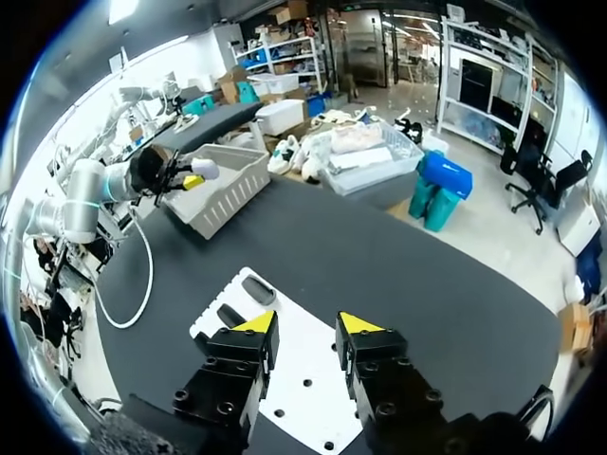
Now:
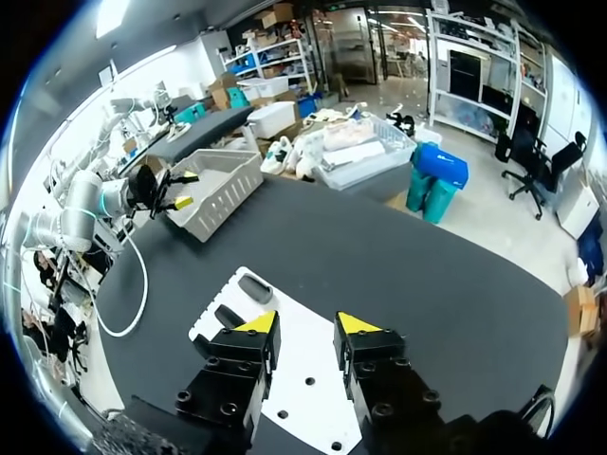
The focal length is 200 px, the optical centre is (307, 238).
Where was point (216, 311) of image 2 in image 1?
[219, 310]
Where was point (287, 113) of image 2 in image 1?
[296, 111]
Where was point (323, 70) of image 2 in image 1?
[335, 70]
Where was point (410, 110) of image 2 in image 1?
[418, 116]
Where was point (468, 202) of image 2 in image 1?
[470, 212]
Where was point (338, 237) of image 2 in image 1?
[341, 244]
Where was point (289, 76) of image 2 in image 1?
[300, 73]
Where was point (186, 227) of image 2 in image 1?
[191, 223]
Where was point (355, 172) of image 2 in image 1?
[361, 177]
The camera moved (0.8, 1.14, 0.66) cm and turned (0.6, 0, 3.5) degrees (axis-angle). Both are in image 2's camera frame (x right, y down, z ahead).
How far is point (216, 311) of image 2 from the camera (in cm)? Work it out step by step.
In image 1: (219, 310)
Lens distortion: too large to triangulate
Estimated depth ≈ 25.4 cm
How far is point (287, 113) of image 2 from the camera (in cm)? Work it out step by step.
In image 1: (296, 111)
Lens distortion: too large to triangulate
Estimated depth ≈ 150.9 cm
